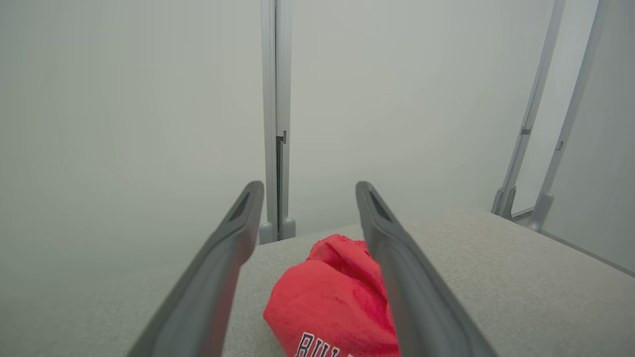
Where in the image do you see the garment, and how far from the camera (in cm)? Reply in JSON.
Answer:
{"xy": [333, 302], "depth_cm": 20.2}

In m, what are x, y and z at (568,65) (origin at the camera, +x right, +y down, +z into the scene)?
(1.051, -0.445, 0.951)

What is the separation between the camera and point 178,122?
0.522 metres

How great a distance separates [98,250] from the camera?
1.758 ft

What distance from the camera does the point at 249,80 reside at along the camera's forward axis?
0.552 m

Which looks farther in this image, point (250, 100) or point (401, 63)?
point (401, 63)

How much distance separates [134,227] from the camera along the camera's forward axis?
55.2 centimetres

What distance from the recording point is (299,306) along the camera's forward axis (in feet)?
0.681

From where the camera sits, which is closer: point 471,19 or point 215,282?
point 215,282

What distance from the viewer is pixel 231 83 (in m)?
0.539

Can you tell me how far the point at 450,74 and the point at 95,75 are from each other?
3.035 feet

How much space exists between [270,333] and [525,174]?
1379mm

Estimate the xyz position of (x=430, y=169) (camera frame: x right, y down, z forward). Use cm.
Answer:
(41.6, -0.8, 88.7)

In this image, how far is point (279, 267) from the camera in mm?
351

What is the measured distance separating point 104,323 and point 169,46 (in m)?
0.474

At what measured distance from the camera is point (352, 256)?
9.51 inches

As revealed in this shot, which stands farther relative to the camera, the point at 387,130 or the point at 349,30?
the point at 387,130

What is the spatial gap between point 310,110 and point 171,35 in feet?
1.102
